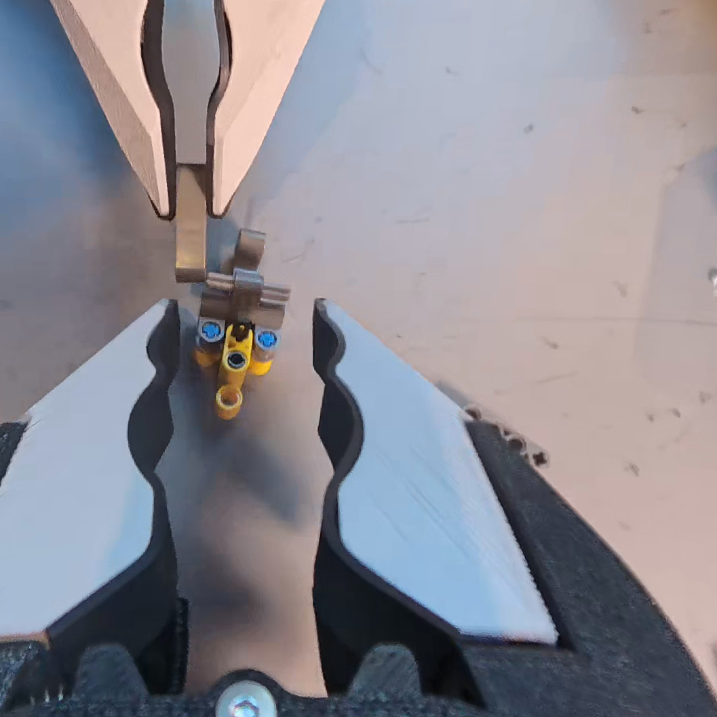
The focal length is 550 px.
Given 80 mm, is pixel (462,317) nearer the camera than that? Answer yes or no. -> No.
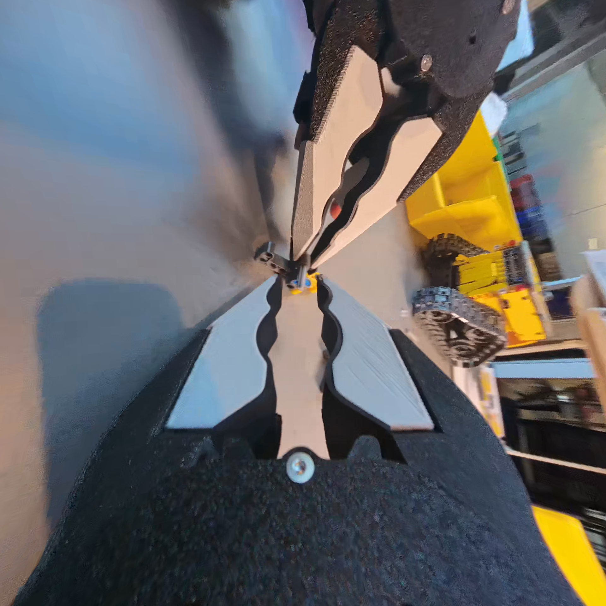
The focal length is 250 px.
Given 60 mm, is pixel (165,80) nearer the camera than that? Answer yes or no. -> No.
